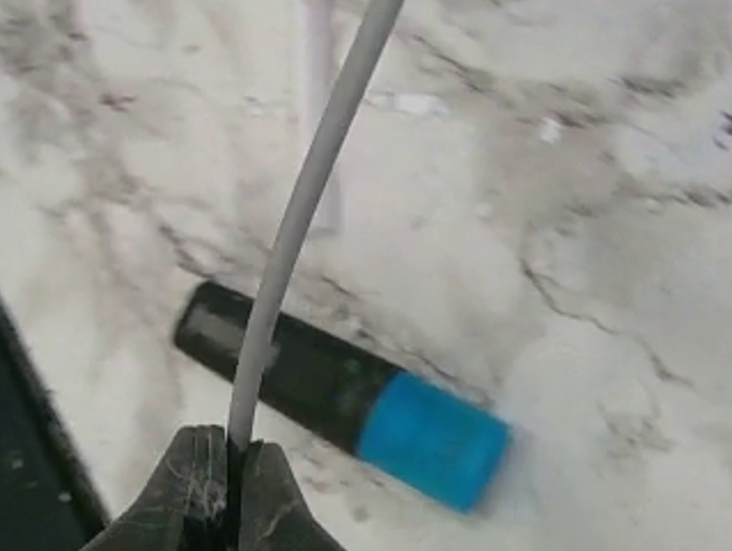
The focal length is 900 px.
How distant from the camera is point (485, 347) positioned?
0.819 feet

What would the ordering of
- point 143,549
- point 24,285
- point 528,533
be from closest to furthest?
point 143,549 < point 528,533 < point 24,285

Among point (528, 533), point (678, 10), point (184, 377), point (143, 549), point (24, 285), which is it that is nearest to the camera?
point (143, 549)

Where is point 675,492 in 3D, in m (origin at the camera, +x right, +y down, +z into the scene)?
(0.075, 0.053, 0.223)

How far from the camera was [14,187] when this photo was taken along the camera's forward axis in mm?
327

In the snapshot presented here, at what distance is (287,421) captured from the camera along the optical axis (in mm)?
263

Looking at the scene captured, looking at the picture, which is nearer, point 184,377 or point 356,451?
point 356,451

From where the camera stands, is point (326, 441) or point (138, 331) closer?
point (326, 441)

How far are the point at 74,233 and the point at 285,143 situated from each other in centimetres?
8.4

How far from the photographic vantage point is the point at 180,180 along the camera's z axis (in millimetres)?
301

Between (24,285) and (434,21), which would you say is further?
(24,285)

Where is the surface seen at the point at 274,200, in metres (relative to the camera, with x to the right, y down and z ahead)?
(-0.029, -0.023, 0.286)

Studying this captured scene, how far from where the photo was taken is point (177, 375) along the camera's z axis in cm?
28.1

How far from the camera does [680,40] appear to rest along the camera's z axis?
255 mm

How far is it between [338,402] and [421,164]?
7.7 centimetres

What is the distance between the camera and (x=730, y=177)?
0.788ft

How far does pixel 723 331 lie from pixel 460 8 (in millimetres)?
123

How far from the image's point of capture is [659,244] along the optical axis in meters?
0.24

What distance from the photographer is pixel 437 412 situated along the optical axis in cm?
23.4

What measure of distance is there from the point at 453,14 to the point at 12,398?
192 mm

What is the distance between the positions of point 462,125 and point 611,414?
3.69 inches

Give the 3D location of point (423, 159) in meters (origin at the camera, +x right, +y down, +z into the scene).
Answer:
(0.016, -0.034, 0.272)

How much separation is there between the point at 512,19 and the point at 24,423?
0.668 ft
